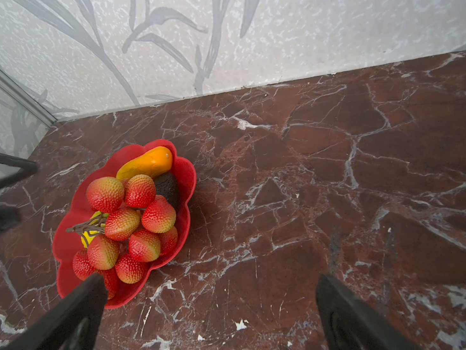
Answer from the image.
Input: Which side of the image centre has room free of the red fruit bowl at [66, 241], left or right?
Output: right
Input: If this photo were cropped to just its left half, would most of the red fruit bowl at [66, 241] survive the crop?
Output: yes
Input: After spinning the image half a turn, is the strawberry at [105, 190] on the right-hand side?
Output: yes
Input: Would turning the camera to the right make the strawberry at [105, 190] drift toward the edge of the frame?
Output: yes
